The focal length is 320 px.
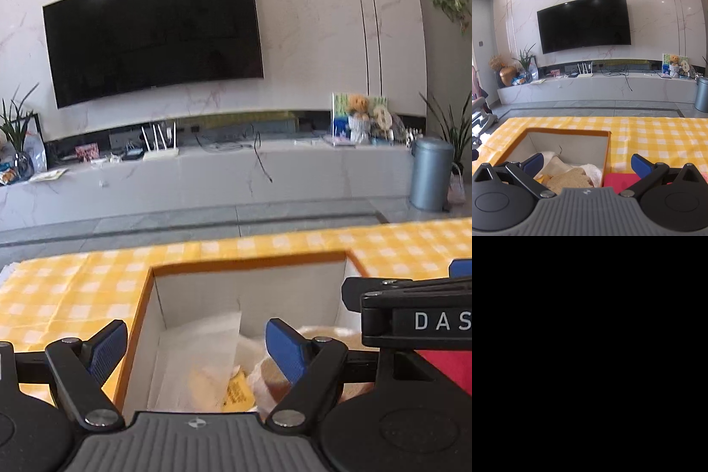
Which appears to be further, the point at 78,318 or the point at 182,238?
the point at 182,238

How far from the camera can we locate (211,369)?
0.24 m

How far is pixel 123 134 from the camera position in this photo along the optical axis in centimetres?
169.7

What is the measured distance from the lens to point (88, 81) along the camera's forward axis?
1.46 metres

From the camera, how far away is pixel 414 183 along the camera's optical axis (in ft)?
5.19

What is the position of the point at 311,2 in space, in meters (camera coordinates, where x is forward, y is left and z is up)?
(1.405, -0.471, 1.306)

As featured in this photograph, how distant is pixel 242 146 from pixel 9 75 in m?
1.52

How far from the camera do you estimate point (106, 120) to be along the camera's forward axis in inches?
65.09

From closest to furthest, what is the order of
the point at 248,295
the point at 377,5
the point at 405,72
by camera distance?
the point at 248,295 → the point at 377,5 → the point at 405,72

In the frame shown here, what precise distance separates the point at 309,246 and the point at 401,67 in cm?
175.9

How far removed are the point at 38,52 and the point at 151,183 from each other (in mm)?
1106

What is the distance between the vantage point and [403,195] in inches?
67.12

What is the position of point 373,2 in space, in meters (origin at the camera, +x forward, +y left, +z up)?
(1.392, -0.872, 1.382)

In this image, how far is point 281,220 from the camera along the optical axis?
150.5 centimetres

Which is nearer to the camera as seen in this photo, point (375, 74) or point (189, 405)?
point (189, 405)

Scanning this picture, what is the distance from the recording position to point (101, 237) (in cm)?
147.5

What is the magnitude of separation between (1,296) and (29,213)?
1470mm

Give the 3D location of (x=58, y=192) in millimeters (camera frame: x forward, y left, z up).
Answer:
(1584, 985, 253)

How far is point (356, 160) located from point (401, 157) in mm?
299

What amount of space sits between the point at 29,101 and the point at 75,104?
333 millimetres

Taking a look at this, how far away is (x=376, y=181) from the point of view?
166.0cm

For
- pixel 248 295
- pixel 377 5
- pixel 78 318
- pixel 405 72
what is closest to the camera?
pixel 248 295

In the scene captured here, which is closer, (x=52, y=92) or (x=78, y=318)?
(x=78, y=318)
